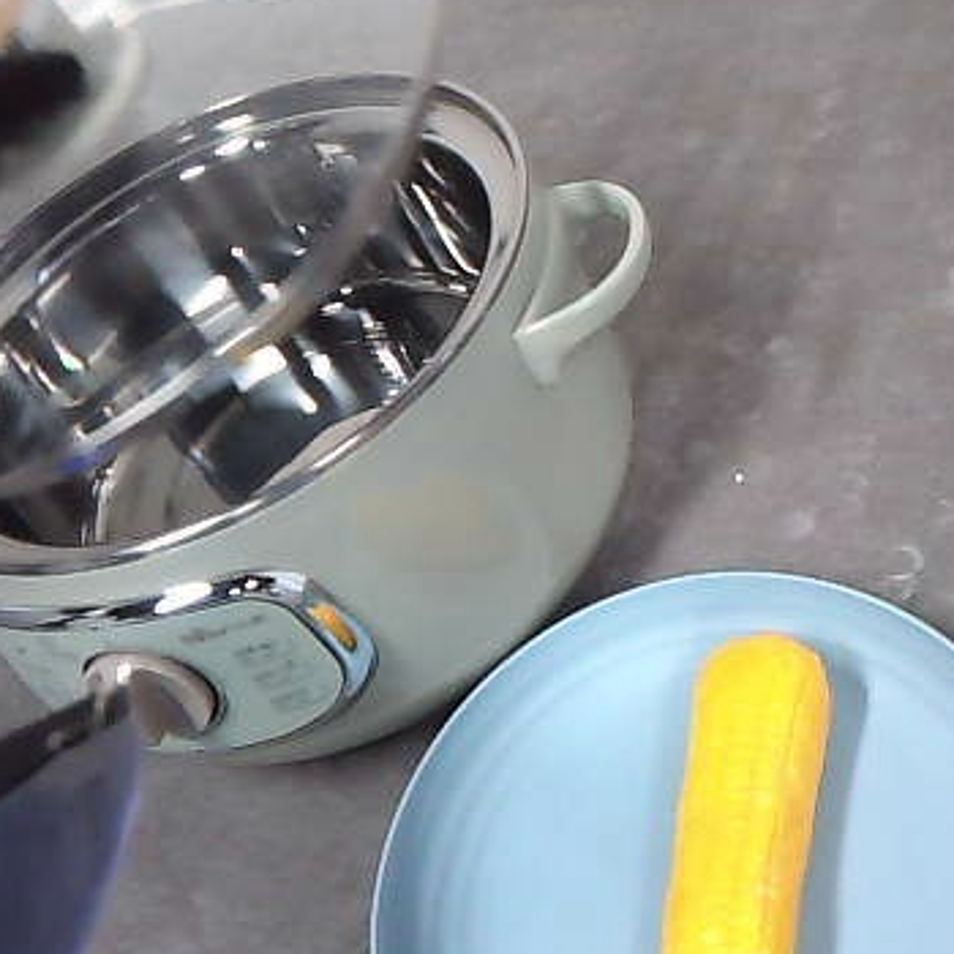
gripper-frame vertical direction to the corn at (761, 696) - Down
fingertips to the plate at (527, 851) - Left 1 centimetre, then down 18 centimetres, then forward 20 centimetres
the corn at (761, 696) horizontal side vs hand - Right
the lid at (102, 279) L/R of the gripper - Left
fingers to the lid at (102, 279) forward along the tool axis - 37 centimetres
